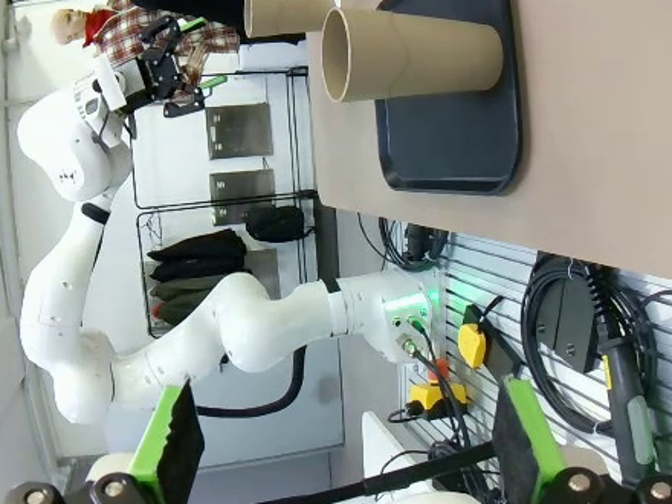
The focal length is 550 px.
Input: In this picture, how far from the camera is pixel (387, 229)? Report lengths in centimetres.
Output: 112 centimetres
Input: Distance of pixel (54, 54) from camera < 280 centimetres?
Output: No
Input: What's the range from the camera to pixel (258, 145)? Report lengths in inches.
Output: 175 inches
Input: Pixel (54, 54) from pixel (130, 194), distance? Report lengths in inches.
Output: 54 inches
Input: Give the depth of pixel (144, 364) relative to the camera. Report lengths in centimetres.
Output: 95 centimetres
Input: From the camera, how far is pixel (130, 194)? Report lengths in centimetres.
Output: 418 centimetres
